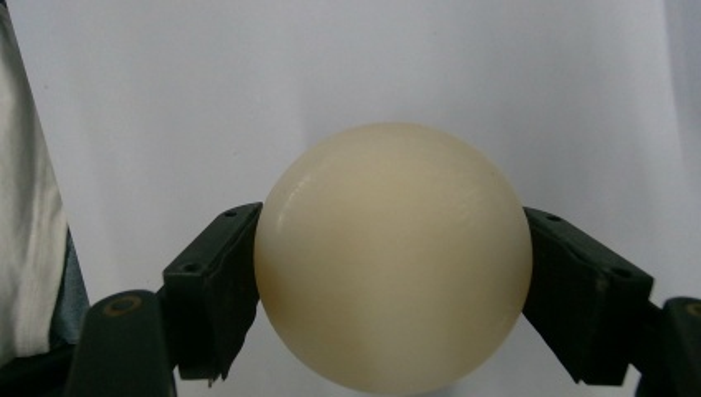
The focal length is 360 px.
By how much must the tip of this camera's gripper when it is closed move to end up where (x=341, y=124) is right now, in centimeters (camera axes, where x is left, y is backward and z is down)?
(1.2, -3.0, -3.5)

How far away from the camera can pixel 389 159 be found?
0.07 metres

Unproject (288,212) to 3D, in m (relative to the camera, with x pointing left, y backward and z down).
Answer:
(0.013, -0.076, 0.003)

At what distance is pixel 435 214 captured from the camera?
0.213 feet

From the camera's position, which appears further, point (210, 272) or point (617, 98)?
point (617, 98)

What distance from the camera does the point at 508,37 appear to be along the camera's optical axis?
13.7 cm

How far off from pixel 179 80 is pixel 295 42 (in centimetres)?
4.9

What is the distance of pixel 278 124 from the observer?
143mm

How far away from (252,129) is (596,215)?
0.14 meters

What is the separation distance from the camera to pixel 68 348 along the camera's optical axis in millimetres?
281

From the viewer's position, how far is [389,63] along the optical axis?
140mm

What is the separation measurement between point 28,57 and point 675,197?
263 millimetres

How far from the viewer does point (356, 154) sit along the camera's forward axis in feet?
0.24

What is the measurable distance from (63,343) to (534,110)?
36.3 centimetres

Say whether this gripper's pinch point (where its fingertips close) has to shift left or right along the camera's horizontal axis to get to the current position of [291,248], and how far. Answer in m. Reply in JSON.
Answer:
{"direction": "left", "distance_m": 0.021}

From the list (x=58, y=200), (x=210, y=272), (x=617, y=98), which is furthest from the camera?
(x=58, y=200)

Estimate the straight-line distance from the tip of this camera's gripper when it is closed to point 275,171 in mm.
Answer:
54

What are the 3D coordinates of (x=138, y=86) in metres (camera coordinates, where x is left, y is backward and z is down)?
(0.086, -0.145, -0.045)

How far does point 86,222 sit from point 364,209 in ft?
0.45

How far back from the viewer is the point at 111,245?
15.0 centimetres

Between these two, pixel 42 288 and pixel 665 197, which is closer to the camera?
pixel 665 197

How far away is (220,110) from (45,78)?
7.5 centimetres

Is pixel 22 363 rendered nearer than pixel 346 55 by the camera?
No

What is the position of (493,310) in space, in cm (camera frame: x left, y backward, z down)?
(-2.7, -6.7, 2.1)

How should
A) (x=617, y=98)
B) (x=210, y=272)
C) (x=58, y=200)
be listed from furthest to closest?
(x=58, y=200) → (x=617, y=98) → (x=210, y=272)

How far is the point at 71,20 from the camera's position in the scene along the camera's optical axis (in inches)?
5.71

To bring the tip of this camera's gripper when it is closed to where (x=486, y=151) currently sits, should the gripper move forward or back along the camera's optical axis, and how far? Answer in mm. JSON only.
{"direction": "forward", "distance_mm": 27}
